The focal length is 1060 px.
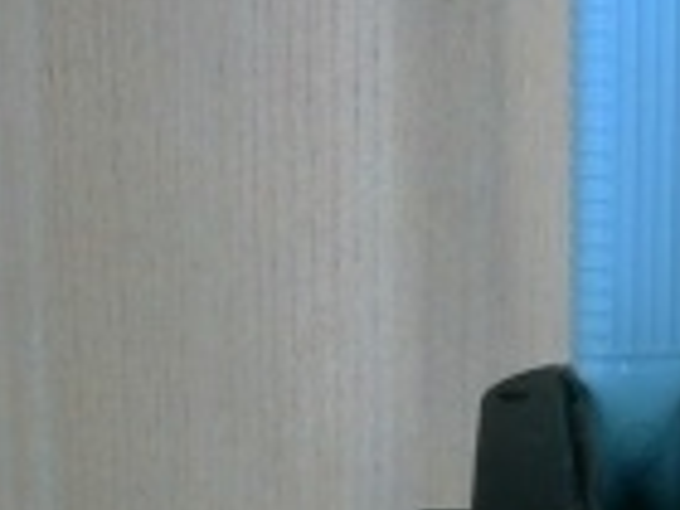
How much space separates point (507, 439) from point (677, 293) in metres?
0.018

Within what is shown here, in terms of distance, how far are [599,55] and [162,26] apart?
0.299 ft

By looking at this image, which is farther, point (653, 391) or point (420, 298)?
point (420, 298)

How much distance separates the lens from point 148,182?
16.2 cm

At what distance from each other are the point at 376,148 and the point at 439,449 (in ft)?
0.143

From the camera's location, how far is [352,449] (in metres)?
0.154

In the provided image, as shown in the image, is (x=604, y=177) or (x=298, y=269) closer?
(x=604, y=177)

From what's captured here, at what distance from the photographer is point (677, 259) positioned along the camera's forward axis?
8.2cm

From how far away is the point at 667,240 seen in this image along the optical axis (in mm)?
82

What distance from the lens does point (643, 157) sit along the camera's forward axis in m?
0.081

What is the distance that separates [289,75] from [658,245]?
8.3 centimetres

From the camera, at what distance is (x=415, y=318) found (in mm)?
151

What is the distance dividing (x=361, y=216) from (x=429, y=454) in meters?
0.035

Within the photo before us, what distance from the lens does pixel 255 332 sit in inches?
6.23

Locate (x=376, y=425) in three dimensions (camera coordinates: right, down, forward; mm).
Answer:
(6, 25, 153)

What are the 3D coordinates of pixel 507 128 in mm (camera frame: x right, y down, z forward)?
(23, -17, 146)

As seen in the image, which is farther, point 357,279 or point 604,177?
point 357,279

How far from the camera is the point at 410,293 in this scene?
15.1 centimetres

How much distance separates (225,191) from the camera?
159 mm

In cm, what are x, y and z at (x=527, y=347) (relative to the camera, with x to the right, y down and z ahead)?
(2.6, 1.3, 14.6)
